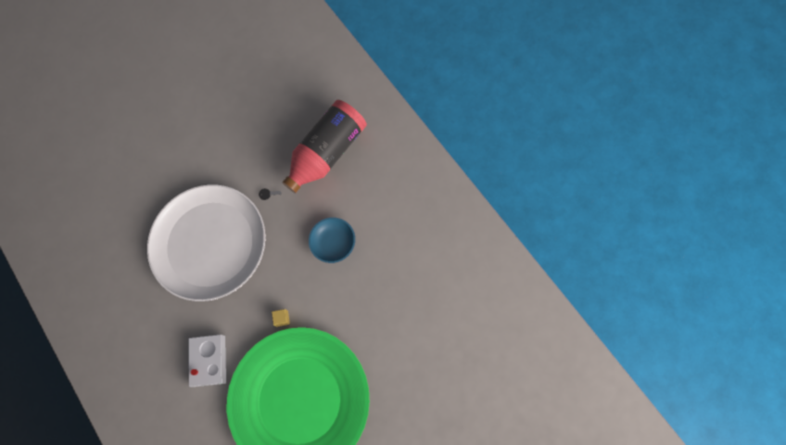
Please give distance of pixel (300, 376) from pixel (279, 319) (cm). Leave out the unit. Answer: 9.8
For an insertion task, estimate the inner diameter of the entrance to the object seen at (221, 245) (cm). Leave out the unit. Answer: 19.9
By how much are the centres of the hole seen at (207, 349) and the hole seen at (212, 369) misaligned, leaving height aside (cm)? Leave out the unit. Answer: 3.4
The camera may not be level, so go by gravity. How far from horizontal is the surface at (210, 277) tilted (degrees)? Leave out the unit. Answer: 0
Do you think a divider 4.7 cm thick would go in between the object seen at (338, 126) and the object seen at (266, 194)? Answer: Nope
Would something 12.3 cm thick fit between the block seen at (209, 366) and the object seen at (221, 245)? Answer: Nope
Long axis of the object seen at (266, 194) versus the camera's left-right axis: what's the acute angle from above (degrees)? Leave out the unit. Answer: 6
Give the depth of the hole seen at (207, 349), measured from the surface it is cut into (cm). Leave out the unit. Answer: 0.7
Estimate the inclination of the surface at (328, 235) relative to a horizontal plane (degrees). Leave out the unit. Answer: 2
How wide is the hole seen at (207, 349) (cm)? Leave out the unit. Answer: 2.6
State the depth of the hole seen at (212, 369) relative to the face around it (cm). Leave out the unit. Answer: 0.5
